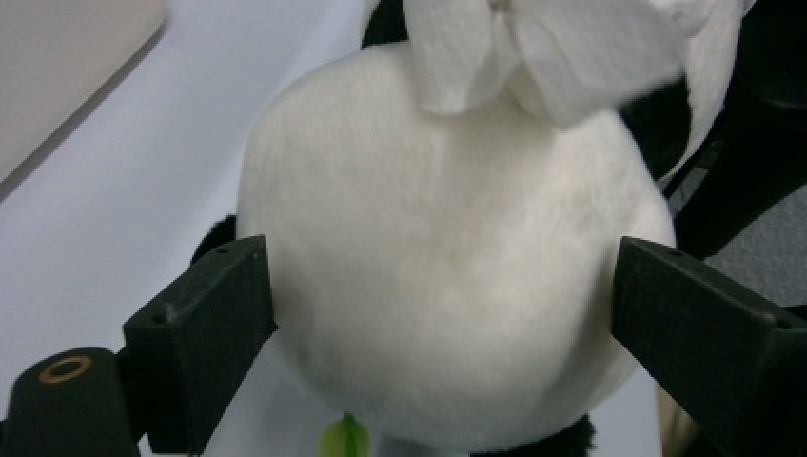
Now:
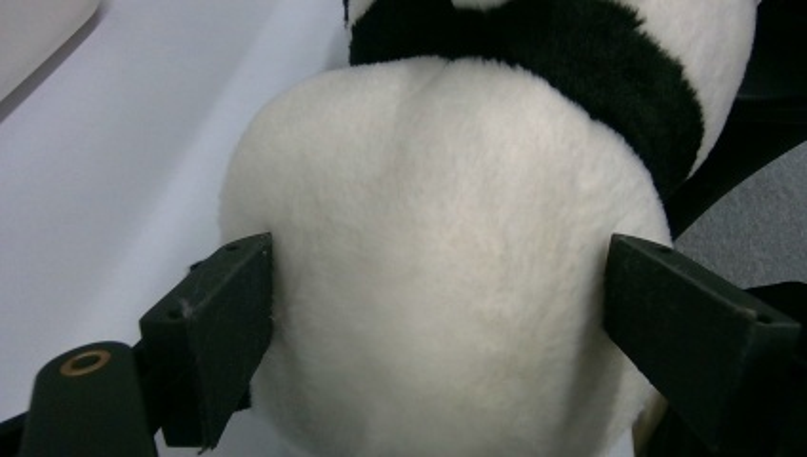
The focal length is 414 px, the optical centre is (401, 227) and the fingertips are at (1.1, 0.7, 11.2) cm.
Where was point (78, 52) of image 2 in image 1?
[143, 64]
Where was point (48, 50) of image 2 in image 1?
[118, 64]
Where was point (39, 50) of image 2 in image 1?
[110, 64]
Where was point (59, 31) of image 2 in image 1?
[128, 46]
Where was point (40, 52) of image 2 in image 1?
[111, 66]
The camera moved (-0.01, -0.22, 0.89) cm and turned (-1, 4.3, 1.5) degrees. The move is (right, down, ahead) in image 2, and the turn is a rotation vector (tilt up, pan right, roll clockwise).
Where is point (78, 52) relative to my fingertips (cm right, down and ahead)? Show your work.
Match in image 1: (143, 64)
Lens distortion: small
Corrected for the turn = (143, 64) rotated by (1, -4.3, -1.5) degrees = (91, 54)
Disparity in x = 91 − 78 = 13 px
Pixels from centre = 91 − 401 = -310 px
Depth = (focal length × move right − pixels from centre × move ahead) ÷ disparity = (414 × (-0.01) − (-310) × 0.89) ÷ 13 = (-4.14 − (-275.9)) ÷ 13 = 271.76 ÷ 13 = 20.9 cm
Right of the camera ≈ -16.5 cm
Down from the camera ≈ -9.0 cm
Offset = (right, down, depth) − fingertips = (-16.5, -9.0, 20.9) − (1.1, 0.7, 11.2) = (-17.6, -9.7, 9.7) cm
Between the fingers? no
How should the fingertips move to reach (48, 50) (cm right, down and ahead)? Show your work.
Match in image 1: (118, 64)
Lens distortion: small, but the parallax is too slight for a reliable depth
Estimated depth ≈ 20.4 cm
Right of the camera ≈ -17.6 cm
Down from the camera ≈ -8.8 cm
Offset = (right, down, depth) − fingertips = (-17.6, -8.8, 20.4) − (1.1, 0.7, 11.2) = (-18.7, -9.5, 9.2) cm
Between the fingers? no
